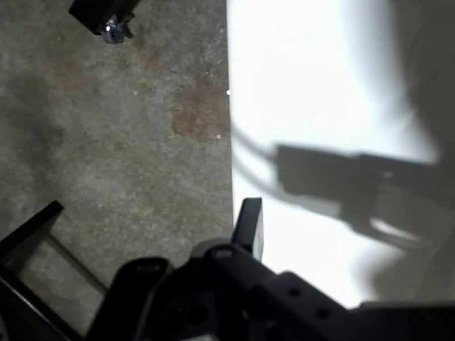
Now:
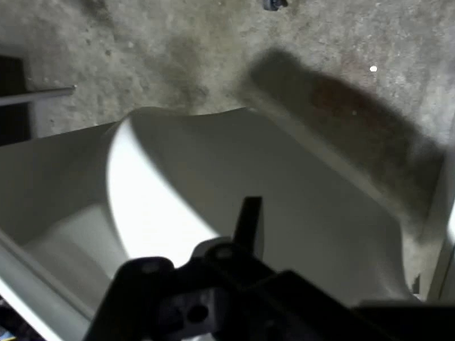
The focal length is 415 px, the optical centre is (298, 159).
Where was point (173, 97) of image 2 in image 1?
[25, 141]
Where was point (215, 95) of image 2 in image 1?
[73, 134]
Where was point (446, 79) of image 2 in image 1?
hidden
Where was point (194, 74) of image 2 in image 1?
[45, 115]
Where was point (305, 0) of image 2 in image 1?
[150, 30]
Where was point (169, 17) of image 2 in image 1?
[4, 57]
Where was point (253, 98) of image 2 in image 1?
[114, 132]
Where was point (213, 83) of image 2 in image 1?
[67, 122]
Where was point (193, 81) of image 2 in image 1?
[45, 122]
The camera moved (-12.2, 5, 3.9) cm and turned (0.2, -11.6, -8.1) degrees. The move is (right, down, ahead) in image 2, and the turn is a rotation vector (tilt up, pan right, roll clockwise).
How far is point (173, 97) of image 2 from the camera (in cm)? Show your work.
Same point in image 1: (25, 141)
Lens distortion: small
With the camera's turn undone = (25, 141) rotated by (-0.2, 11.6, 8.1) degrees = (137, 115)
Parallax in x = 137 - 173 = -36 px
Pixels from centre = 137 - 298 = -161 px
Depth = (focal length × move right - pixels from centre × move ahead) / parallax = (415 × (-12.2) - (-161) × 3.9) / (-36) = (-5063 - (-627.9)) / (-36) = -4435.1 / (-36) = 123.2 cm
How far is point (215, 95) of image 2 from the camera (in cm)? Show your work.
Same point in image 1: (73, 134)
Lens distortion: small
With the camera's turn undone = (73, 134) rotated by (-0.2, 11.6, 8.1) degrees = (177, 114)
Parallax in x = 177 - 215 = -38 px
Pixels from centre = 177 - 298 = -121 px
Depth = (focal length × move right - pixels from centre × move ahead) / parallax = (415 × (-12.2) - (-121) × 3.9) / (-38) = (-5063 - (-471.9)) / (-38) = -4591.1 / (-38) = 120.8 cm
